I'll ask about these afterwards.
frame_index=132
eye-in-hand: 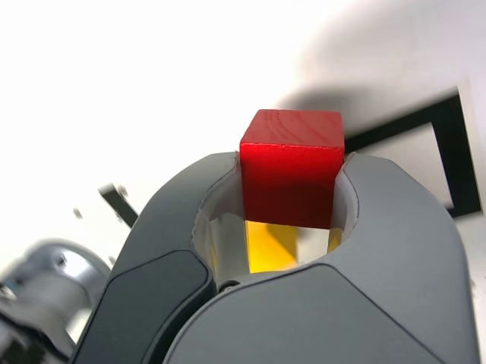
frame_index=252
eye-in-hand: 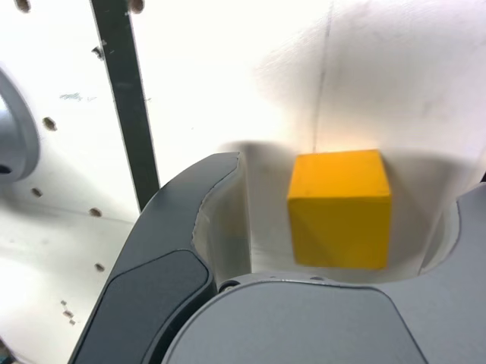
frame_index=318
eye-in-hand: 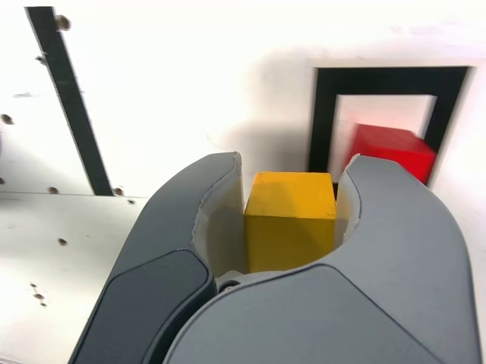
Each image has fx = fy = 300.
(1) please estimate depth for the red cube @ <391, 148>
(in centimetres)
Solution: approximately 18.0 centimetres
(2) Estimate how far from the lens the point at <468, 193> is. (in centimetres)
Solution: approximately 23.1 centimetres
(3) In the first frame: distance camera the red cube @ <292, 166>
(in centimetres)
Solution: approximately 10.8 centimetres
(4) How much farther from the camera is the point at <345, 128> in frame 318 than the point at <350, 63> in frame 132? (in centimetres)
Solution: 2.9 centimetres
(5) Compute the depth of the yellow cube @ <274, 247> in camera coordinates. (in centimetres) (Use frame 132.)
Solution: approximately 22.2 centimetres
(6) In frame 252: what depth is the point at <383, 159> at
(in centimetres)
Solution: approximately 14.4 centimetres
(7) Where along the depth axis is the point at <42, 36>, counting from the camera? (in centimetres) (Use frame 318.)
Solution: approximately 20.3 centimetres
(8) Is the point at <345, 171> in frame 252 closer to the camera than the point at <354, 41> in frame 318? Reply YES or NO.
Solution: YES
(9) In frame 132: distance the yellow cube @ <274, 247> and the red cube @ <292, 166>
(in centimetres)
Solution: approximately 12.6 centimetres
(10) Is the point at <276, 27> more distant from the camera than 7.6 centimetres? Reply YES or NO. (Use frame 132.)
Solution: YES
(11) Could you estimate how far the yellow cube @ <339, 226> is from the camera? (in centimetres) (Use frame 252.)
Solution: approximately 12.3 centimetres
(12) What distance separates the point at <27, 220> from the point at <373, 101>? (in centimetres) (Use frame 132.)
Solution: approximately 34.6 centimetres
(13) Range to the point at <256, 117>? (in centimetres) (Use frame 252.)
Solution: approximately 15.0 centimetres
